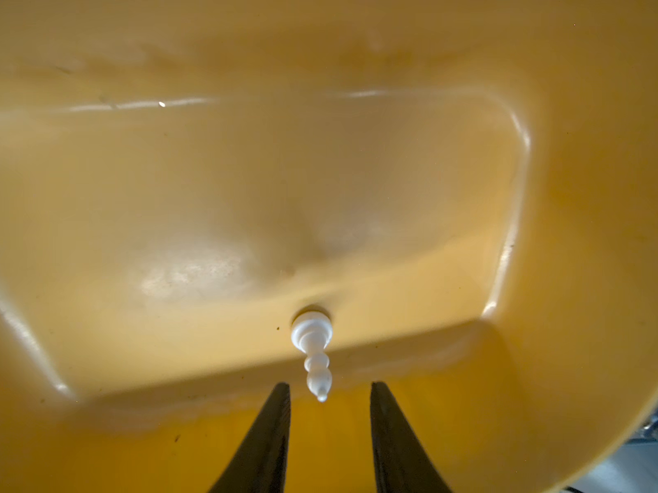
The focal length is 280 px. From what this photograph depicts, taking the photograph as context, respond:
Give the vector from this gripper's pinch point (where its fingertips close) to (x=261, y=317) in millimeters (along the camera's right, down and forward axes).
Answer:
(-30, -18, 32)

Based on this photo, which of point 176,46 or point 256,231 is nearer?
point 176,46

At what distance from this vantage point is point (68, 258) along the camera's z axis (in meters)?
0.10

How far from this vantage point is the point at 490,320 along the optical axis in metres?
0.15

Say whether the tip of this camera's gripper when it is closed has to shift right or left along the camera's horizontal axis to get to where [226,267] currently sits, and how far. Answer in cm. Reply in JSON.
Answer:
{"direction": "left", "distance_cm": 4.1}

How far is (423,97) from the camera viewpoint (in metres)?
0.10

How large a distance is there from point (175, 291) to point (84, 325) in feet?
0.13

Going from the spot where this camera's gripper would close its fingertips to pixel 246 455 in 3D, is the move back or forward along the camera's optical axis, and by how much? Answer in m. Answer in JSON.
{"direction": "back", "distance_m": 0.030}

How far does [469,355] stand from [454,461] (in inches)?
1.91

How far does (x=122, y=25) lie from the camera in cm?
7.8

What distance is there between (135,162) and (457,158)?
0.388 ft

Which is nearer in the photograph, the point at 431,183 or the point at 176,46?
the point at 176,46

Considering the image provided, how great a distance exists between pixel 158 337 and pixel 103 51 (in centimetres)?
10.1

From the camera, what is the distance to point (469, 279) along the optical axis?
142mm

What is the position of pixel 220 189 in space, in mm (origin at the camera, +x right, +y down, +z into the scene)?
(-39, -20, 100)

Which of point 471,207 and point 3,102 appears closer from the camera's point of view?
point 3,102

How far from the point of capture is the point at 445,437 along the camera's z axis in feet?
0.44

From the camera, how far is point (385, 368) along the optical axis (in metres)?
0.15

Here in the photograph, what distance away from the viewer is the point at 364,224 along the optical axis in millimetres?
116

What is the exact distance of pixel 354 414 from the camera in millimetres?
140

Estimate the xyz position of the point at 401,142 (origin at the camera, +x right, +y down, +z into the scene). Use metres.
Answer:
(0.027, -0.037, 0.104)

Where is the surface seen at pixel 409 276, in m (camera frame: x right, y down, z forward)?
(0.039, 0.013, 0.133)

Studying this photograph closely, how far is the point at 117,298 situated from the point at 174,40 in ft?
0.30

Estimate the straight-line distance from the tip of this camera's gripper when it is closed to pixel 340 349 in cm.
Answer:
5.2
